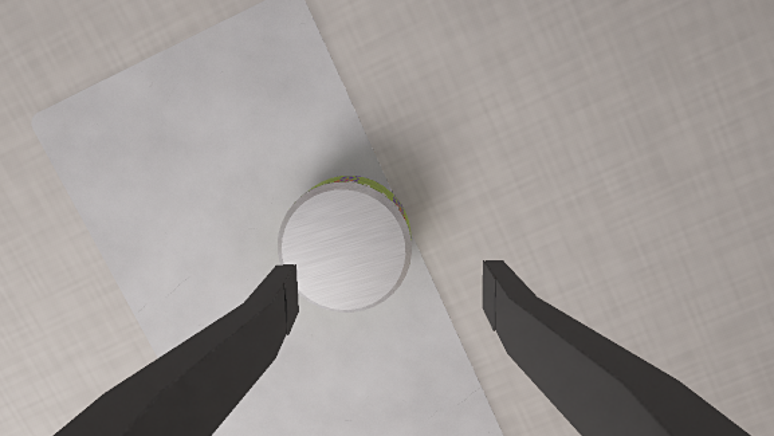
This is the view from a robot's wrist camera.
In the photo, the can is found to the left of the gripper.
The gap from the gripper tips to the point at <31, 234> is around 29 cm.
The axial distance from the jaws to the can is 9 cm.
